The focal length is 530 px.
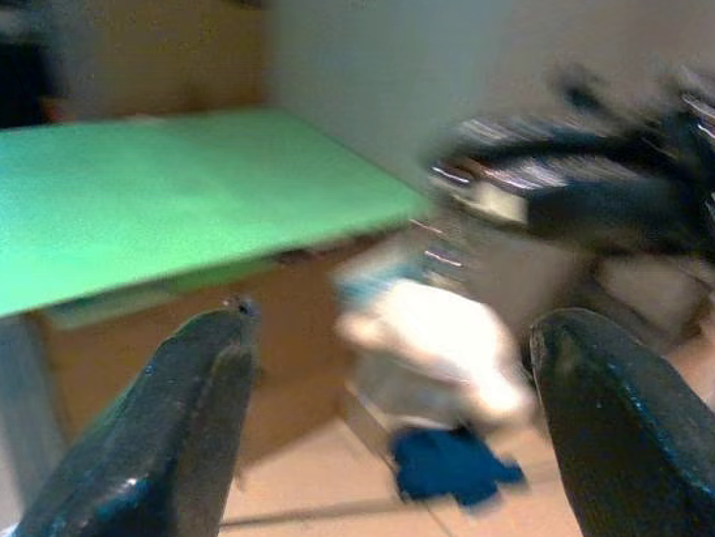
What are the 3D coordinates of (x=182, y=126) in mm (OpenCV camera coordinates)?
(-296, -240, 898)

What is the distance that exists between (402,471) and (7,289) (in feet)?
2.53

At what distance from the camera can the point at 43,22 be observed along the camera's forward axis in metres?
0.95

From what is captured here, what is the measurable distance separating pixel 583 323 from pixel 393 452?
1043 millimetres

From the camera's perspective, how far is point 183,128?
0.89 metres

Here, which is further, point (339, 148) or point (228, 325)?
point (339, 148)

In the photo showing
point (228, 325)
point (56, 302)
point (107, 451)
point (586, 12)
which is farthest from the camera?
point (586, 12)

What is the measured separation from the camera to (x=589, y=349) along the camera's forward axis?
7.9 cm

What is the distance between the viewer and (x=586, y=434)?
79mm

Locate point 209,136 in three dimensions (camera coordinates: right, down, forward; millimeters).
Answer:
(-244, -217, 879)

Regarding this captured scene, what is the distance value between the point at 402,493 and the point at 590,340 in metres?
1.02

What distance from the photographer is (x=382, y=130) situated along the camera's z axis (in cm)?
85.3

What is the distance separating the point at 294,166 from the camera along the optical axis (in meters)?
0.84

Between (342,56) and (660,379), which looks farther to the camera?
(342,56)

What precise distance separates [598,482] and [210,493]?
5.5 centimetres

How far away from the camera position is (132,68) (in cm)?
89.2

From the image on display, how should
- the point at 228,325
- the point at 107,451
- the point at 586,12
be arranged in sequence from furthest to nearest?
the point at 586,12
the point at 228,325
the point at 107,451

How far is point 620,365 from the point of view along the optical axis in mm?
75

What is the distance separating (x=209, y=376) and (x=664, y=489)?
5.7 centimetres

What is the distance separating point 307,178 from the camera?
32.05 inches

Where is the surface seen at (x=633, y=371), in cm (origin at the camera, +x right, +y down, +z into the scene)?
(3.8, 1.4, 7.3)

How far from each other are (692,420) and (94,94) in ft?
3.26

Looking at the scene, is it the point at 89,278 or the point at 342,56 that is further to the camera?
the point at 342,56
